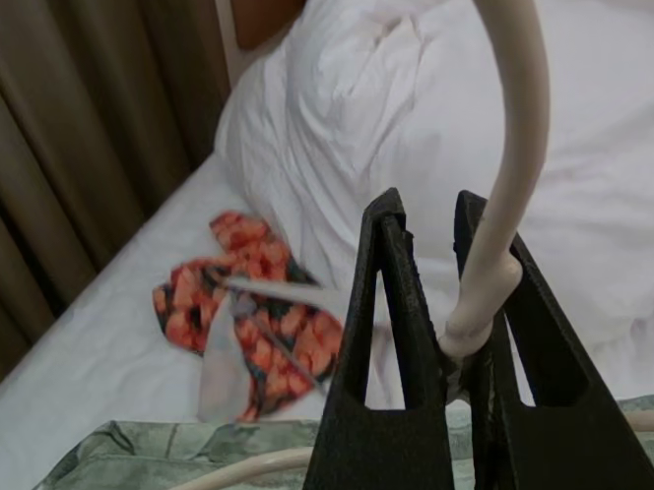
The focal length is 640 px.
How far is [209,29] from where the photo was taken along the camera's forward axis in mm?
2036

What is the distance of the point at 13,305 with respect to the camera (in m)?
1.786

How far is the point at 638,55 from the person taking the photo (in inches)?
36.19

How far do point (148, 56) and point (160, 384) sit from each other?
4.287 feet

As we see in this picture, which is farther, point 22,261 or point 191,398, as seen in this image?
point 22,261

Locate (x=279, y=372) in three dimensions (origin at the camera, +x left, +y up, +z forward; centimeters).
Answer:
(7.2, -19.8, 100.2)

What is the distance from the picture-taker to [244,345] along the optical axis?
1.040 meters

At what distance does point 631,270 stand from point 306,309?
0.510 metres

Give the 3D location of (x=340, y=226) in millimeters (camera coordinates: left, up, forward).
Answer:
(-23, 30, 1040)

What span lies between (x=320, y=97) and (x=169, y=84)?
1294 millimetres

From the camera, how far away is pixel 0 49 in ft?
5.441

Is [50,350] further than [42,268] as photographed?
No

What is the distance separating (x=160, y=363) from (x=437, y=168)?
0.557 m

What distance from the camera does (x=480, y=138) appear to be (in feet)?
2.965

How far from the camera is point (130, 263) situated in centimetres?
127.3

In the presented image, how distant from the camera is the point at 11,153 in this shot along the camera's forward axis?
5.505 ft

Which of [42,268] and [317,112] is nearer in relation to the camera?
[317,112]

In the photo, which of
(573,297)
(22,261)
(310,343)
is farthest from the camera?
(22,261)

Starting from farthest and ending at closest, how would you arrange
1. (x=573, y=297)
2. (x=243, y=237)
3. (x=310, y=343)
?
1. (x=243, y=237)
2. (x=310, y=343)
3. (x=573, y=297)

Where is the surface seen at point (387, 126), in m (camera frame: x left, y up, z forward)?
(-0.095, 0.185, 0.978)

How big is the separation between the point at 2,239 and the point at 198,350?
912 millimetres

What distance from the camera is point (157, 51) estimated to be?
2079 millimetres

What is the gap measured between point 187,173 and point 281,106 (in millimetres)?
1110
